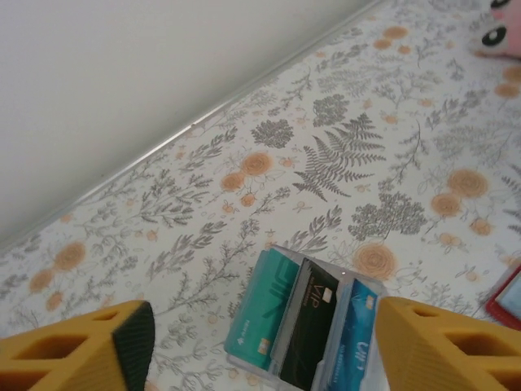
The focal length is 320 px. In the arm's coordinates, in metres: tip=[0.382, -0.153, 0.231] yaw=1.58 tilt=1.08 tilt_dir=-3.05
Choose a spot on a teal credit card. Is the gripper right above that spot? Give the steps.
Teal credit card: pixel (257, 319)
Going straight down, the gripper lands at: (305, 382)
Error right in the image ≈ -0.033 m
Error up in the image ≈ 0.043 m
Image right, in the arm's axes = (cos(yaw), sin(yaw)) = (cos(1.58), sin(1.58)) = (-0.009, 1.000)
Image up, in the arm's axes = (-sin(yaw), cos(yaw)) = (-1.000, -0.009)
Move = error right · image right + error up · image up = -0.033 · (-0.009, 1.000) + 0.043 · (-1.000, -0.009) = (-0.043, -0.033) m
Target = tip + move = (0.382, -0.153) + (-0.043, -0.033) = (0.339, -0.186) m
Length of the move = √((-0.043)² + (-0.033)²) = 0.054 m
Lined up (within 0.02 m)? 0.054 ≥ 0.02, so no
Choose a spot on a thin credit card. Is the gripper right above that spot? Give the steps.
Thin credit card: pixel (317, 305)
Going straight down, the gripper lands at: (305, 382)
Error right in the image ≈ 0.016 m
Error up in the image ≈ 0.056 m
Image right, in the arm's axes = (cos(yaw), sin(yaw)) = (cos(1.58), sin(1.58)) = (-0.009, 1.000)
Image up, in the arm's axes = (-sin(yaw), cos(yaw)) = (-1.000, -0.009)
Move = error right · image right + error up · image up = 0.016 · (-0.009, 1.000) + 0.056 · (-1.000, -0.009) = (-0.056, 0.015) m
Target = tip + move = (0.382, -0.153) + (-0.056, 0.015) = (0.326, -0.138) m
Length of the move = √((-0.056)² + 0.015²) = 0.058 m
Lined up (within 0.02 m)? 0.058 ≥ 0.02, so no
